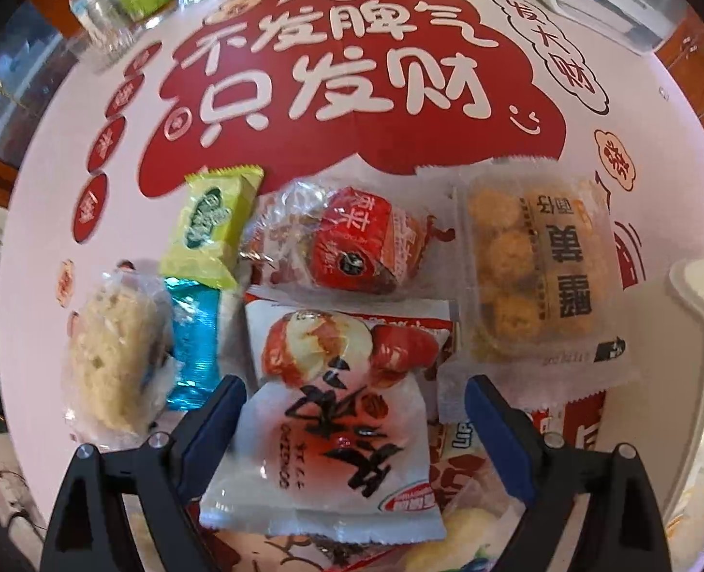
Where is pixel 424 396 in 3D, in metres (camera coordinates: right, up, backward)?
(0.036, -0.054, -0.135)

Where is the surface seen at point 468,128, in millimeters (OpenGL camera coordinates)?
(72, 99, -155)

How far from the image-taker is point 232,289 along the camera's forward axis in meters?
0.13

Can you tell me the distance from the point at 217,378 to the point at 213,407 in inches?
1.62

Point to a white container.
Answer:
(702, 350)

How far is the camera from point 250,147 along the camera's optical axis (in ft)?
0.53

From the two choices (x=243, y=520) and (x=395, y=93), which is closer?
(x=243, y=520)

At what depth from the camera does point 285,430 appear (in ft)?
0.28

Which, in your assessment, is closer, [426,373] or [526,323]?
[526,323]

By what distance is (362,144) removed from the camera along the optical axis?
15.7 cm

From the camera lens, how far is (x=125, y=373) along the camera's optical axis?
113 mm

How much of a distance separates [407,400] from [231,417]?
61 mm

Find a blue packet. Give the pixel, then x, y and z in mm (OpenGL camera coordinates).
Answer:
(195, 345), at (-73, -27, -122)

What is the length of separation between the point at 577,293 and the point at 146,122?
1.016ft

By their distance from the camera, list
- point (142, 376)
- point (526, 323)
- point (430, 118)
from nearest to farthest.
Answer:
point (526, 323) → point (142, 376) → point (430, 118)

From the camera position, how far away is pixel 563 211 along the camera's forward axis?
0.336ft

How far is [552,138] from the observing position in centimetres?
15.2

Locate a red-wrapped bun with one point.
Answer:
(349, 244)

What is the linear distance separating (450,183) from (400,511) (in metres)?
0.16

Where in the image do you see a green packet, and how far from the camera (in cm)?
[209, 225], 13.2 cm

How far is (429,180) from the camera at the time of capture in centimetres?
15.1
